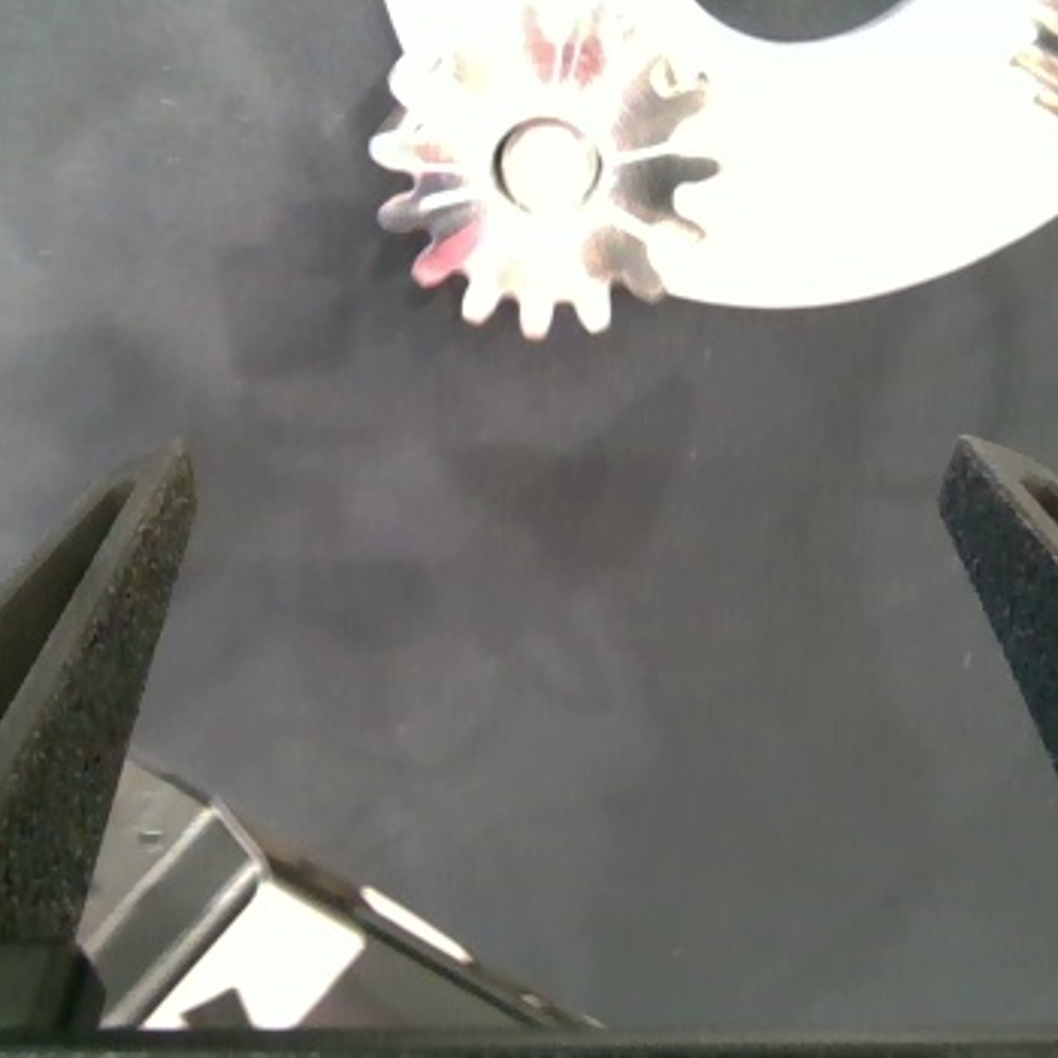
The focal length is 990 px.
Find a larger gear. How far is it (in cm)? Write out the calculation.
Pixel: (539, 167)
Edges: (408, 187), (696, 154)
Apparent size = √((696 - 408)² + (187 - 154)²) = 290 px
True size ≈ 4.9 cm
Depth = focal length × true size / apparent size = 990 × 4.9 / 290 = 16.7 cm
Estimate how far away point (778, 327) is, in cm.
19.1
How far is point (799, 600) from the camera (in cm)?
22.8
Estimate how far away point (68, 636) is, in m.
0.089
